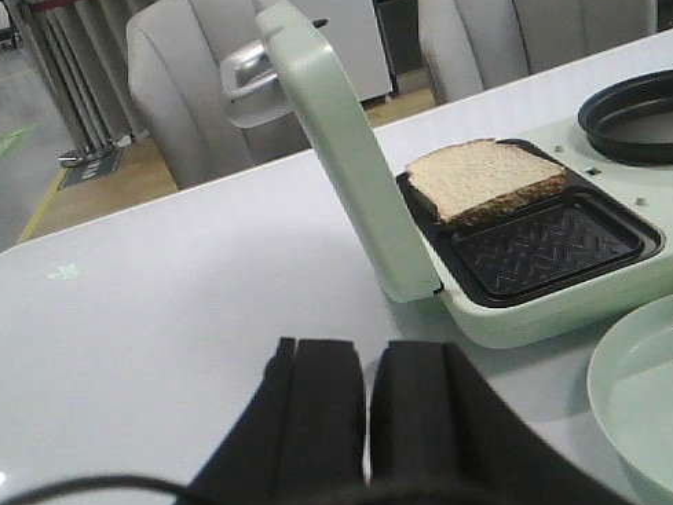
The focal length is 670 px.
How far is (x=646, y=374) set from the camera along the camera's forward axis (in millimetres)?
407

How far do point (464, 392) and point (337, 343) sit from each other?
2.5cm

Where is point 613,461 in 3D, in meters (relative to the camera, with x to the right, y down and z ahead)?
(0.152, 0.115, 0.370)

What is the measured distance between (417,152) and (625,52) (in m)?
0.359

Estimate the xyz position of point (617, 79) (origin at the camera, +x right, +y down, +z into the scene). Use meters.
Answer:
(0.361, -0.223, 0.846)

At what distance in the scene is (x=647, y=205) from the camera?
46.7 centimetres

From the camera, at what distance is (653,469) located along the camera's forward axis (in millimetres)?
353

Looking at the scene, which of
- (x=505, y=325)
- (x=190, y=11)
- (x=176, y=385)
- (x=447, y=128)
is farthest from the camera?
(x=190, y=11)

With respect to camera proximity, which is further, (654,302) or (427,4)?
(427,4)

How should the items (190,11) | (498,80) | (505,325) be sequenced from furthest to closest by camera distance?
(190,11) > (498,80) > (505,325)

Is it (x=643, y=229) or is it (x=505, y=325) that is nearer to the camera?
(x=505, y=325)

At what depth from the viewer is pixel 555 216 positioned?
0.496 m

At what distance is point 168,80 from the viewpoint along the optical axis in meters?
1.617

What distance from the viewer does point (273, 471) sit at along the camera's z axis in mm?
82

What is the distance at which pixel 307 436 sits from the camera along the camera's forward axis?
0.089 meters

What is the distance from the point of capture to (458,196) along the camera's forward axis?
0.527m

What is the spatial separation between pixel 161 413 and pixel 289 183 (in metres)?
0.388

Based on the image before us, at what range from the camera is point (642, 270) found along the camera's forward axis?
0.417m

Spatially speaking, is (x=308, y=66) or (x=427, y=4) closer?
(x=308, y=66)

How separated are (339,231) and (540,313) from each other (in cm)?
31.5

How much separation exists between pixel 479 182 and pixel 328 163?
8.67 inches

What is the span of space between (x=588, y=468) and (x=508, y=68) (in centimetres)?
115.8

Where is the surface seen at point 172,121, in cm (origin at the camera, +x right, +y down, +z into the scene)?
(-38.2, -30.7, 159.9)
